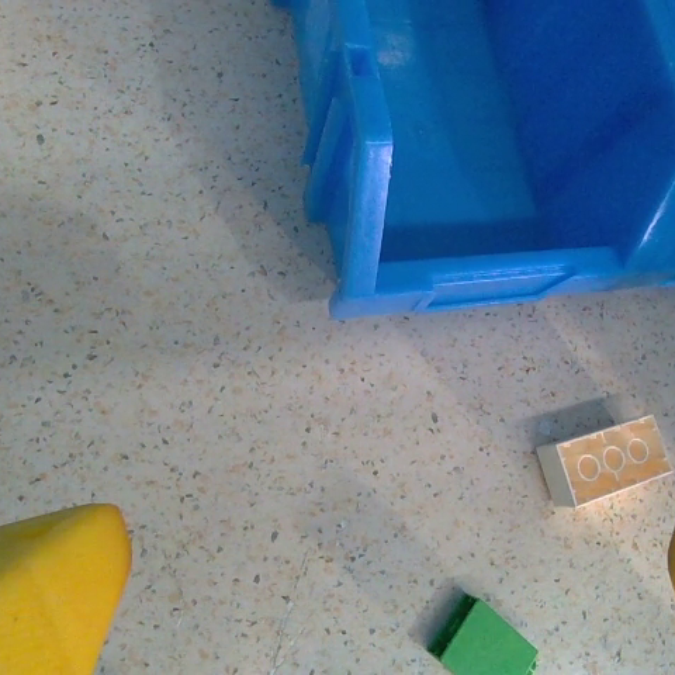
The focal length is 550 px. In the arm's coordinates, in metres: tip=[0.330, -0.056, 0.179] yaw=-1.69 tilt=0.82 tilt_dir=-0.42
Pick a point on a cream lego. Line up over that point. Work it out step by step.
Cream lego: pixel (603, 460)
Going straight down, the gripper lands at: (284, 518)
Gap right in the picture ≈ 0.156 m
Gap up in the picture ≈ 0.029 m
Picture right, in the arm's axes = (cos(yaw), sin(yaw)) = (cos(-1.69), sin(-1.69)) = (-0.119, -0.993)
Picture up, in the arm's axes = (-sin(yaw), cos(yaw)) = (0.993, -0.119)
Move = gap right × picture right + gap up × picture up = 0.156 × (-0.119, -0.993) + 0.029 × (0.993, -0.119) = (0.010, -0.158) m
Target = tip + move = (0.330, -0.056) + (0.010, -0.158) = (0.340, -0.214) m
Length of the move = √(0.010² + (-0.158)²) = 0.158 m
Lined up before the move (within 0.02 m)? 0.158 ≥ 0.02, so no
